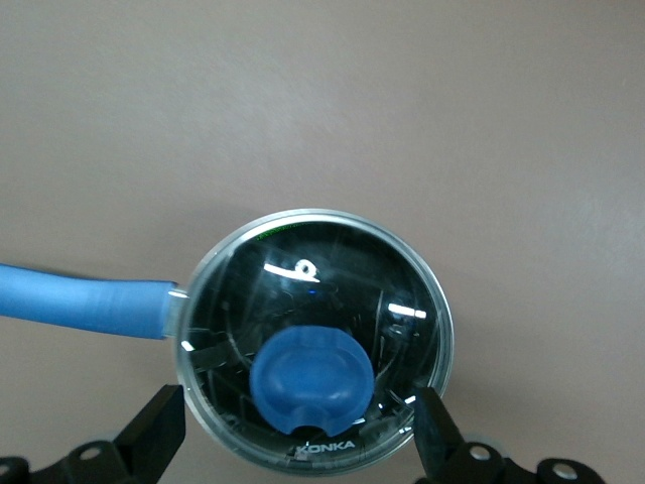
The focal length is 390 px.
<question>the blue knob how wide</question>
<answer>To fit around the blue knob, the fingers should spread 2.4 inches.</answer>
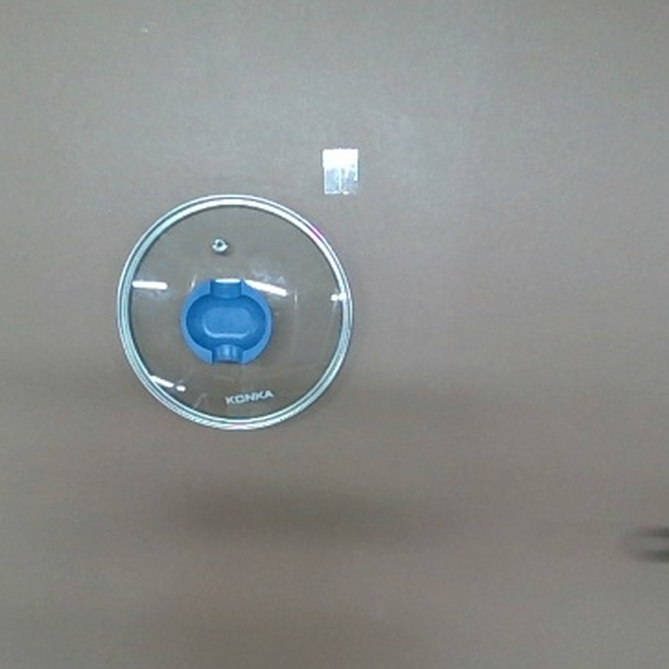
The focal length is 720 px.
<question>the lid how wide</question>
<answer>To fit around the lid, the fingers should spread 6.7 inches.</answer>
